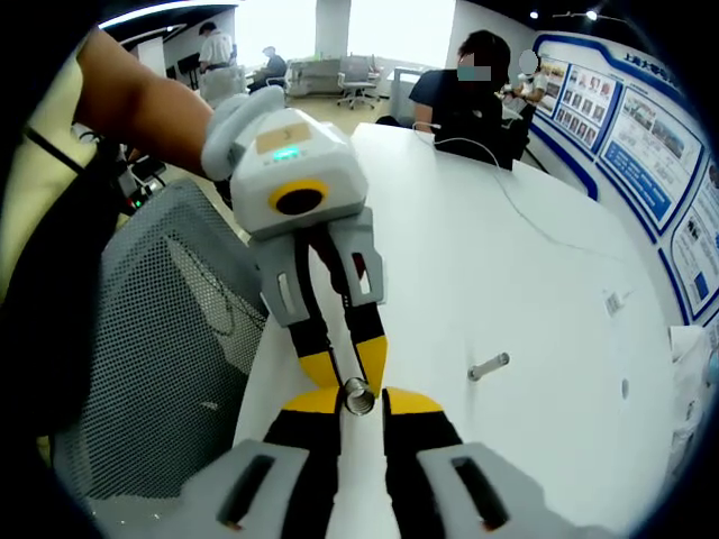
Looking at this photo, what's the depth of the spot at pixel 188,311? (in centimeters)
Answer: 16.2 cm
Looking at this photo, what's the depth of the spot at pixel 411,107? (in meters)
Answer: 0.968 m
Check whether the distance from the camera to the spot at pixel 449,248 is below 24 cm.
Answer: no
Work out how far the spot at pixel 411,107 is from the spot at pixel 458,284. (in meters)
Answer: 1.120 m
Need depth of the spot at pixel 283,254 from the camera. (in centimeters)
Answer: 13.9 cm
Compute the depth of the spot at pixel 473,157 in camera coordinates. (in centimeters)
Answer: 50.9 cm
